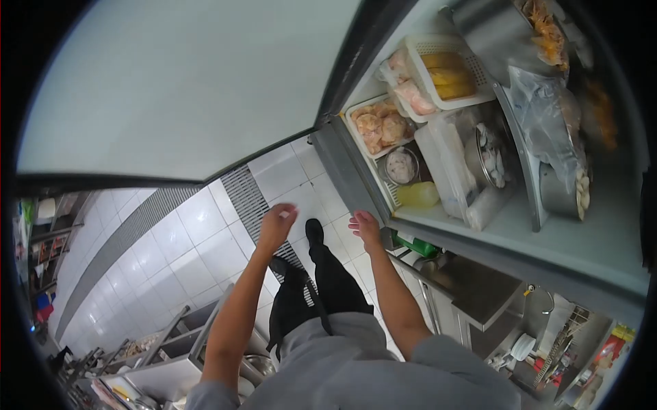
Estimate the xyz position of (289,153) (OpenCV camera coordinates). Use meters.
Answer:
(-0.279, -0.404, 1.227)

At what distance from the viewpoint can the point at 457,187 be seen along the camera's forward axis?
38.7cm

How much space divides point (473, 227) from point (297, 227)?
1043mm

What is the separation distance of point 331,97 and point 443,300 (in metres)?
1.065

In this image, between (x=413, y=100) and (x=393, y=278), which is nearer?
(x=413, y=100)

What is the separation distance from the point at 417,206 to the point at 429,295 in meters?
0.623

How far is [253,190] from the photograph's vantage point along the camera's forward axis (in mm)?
1218

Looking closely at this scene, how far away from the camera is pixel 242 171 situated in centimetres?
120.0

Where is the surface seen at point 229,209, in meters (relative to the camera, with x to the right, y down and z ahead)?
(-0.650, -0.060, 1.182)

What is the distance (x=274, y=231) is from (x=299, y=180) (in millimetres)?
852

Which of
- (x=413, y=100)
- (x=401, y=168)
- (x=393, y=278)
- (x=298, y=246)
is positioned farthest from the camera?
(x=298, y=246)

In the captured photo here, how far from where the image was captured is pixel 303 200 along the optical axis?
1271 millimetres

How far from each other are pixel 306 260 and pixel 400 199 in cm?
73.6

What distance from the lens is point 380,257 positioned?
1.747ft

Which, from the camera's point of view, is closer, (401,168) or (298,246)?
(401,168)

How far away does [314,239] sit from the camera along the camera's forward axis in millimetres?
1259

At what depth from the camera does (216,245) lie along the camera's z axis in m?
1.195

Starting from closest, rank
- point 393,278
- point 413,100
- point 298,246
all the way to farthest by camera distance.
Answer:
1. point 413,100
2. point 393,278
3. point 298,246

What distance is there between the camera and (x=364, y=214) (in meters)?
0.656

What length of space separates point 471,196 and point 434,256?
60.9 centimetres

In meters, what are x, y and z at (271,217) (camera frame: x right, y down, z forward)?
(-0.145, -0.003, 0.465)

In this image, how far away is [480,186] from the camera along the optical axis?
41.2 centimetres
